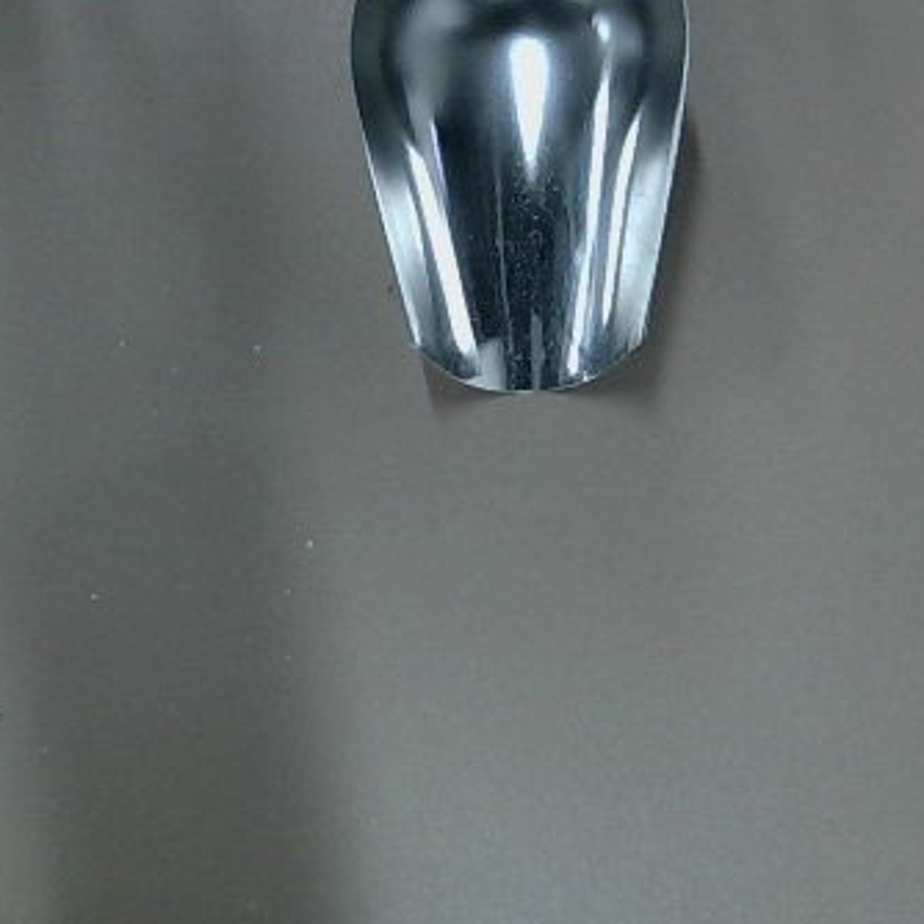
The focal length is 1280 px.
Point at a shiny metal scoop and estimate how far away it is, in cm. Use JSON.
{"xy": [518, 40], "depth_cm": 36.5}
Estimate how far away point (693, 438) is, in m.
0.39
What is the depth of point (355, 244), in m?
0.40
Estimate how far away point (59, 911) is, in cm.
39.8
